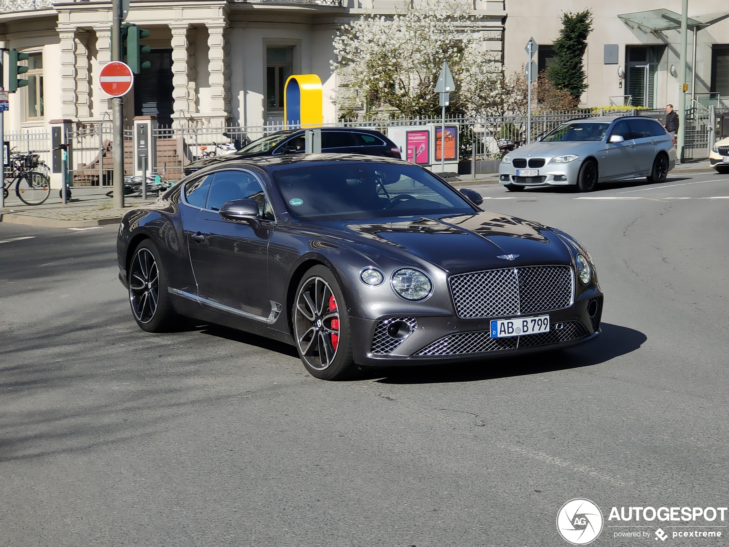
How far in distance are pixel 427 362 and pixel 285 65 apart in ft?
104

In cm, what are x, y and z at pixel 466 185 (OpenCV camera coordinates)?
(260, -222, 2573)

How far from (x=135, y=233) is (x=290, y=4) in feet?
90.4

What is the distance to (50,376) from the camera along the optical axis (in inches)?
271

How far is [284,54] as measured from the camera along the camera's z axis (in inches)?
1447

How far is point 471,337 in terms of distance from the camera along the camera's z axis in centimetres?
618

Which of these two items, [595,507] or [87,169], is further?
[87,169]

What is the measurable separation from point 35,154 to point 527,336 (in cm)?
2174

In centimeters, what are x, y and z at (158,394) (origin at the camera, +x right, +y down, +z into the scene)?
(-128, 76, 630)

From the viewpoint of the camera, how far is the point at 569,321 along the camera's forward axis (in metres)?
6.55

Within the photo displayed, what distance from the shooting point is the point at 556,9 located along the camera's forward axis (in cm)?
4106

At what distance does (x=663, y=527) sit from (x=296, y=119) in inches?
1208

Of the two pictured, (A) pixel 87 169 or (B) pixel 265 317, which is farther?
(A) pixel 87 169

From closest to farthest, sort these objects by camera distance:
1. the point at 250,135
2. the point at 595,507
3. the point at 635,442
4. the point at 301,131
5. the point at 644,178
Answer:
the point at 595,507, the point at 635,442, the point at 301,131, the point at 644,178, the point at 250,135

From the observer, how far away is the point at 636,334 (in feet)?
26.1

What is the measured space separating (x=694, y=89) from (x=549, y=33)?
7.68 meters

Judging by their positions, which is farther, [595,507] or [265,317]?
[265,317]

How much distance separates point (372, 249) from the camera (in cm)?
632

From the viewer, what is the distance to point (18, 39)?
118ft

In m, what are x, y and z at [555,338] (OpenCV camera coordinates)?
(1.23, 0.41, 6.50)

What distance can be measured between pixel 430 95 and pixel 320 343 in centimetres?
2791

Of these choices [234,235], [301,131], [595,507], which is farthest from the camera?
[301,131]

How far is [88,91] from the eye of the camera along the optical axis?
34094 millimetres
